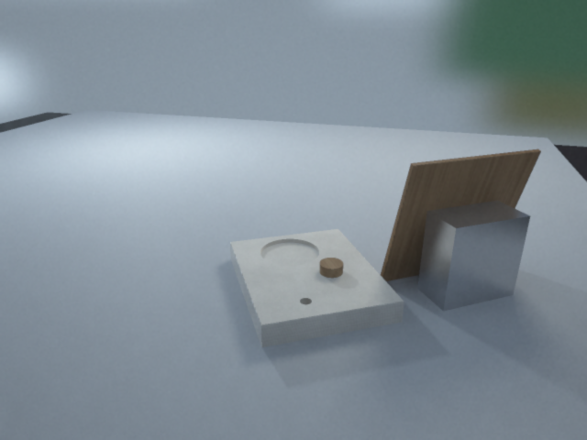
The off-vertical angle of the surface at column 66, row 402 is 90 deg.
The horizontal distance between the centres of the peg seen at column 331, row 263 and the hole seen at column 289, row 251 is 5 centimetres.
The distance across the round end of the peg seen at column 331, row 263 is 2 centimetres.
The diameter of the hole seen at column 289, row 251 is 5 centimetres.
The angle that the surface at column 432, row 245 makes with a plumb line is 0 deg.
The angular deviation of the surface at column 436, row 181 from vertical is 15 deg.
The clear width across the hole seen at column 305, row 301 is 1 centimetre.
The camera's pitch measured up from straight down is 67 deg.
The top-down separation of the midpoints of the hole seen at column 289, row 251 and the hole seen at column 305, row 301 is 8 centimetres.
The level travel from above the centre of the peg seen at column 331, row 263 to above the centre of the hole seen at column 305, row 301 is 5 centimetres.
